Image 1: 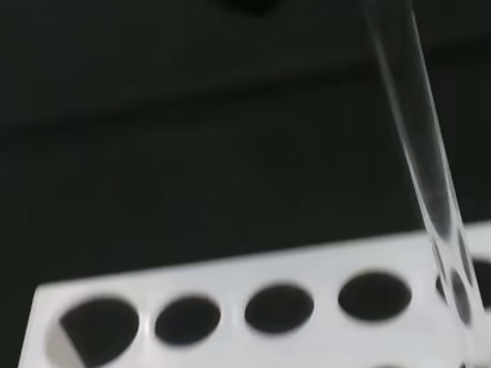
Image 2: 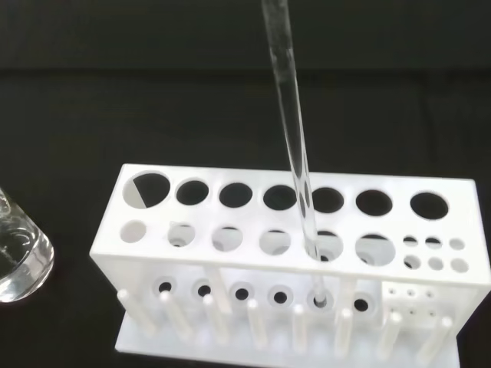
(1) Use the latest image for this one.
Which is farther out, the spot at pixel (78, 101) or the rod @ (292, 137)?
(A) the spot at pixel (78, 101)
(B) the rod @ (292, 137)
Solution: A
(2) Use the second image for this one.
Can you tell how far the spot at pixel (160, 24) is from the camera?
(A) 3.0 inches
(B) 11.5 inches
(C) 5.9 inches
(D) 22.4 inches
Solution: D
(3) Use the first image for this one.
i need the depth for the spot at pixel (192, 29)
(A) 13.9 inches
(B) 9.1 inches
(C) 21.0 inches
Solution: C
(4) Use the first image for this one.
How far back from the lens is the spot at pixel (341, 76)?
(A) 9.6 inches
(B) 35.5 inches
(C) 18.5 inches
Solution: C
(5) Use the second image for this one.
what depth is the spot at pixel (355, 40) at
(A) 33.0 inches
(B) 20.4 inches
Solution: B
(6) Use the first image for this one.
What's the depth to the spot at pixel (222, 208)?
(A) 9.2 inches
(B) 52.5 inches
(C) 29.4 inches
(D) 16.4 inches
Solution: D
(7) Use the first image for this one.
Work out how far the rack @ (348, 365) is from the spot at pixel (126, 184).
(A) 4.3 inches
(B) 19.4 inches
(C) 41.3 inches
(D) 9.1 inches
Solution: D
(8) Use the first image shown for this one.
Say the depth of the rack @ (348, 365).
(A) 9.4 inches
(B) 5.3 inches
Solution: A
